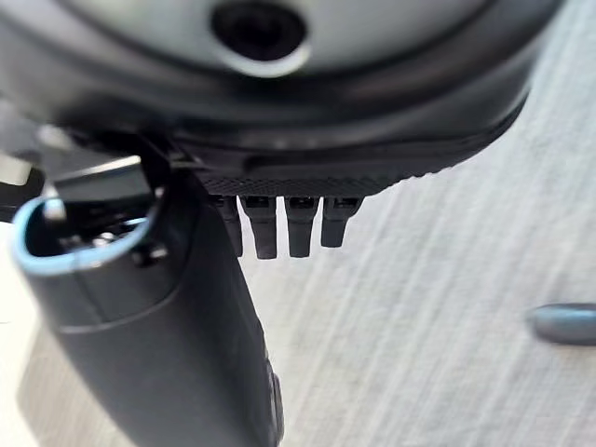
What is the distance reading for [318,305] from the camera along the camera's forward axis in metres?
0.59

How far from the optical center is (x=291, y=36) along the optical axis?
5.1 centimetres

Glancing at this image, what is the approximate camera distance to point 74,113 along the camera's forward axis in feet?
0.18

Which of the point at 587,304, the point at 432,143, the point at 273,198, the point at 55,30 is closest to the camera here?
the point at 55,30

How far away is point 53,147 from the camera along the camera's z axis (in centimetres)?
5.4

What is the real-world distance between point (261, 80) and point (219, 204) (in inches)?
2.93

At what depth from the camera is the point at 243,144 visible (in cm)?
6.5

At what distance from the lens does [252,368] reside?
7.9 centimetres

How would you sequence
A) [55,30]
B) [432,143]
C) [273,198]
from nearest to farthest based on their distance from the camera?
[55,30] → [432,143] → [273,198]

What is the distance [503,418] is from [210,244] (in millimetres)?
598

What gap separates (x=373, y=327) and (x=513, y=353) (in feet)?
0.73

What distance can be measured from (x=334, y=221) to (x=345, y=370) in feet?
1.57

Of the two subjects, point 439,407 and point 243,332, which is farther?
point 439,407

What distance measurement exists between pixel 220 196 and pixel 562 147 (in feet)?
1.98

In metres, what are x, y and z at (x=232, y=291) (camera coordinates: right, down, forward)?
(-0.017, 0.015, 0.073)

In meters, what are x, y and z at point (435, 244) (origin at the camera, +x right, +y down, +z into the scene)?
(0.256, 0.021, 0.522)

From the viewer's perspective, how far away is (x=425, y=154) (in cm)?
7.4

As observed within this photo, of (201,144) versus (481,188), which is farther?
(481,188)

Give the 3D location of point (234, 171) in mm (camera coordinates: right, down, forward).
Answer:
(-17, -16, 74)

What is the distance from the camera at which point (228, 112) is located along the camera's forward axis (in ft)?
0.19

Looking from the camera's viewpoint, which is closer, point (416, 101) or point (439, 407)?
point (416, 101)

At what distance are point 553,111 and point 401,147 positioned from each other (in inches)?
23.82

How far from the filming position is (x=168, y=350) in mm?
61
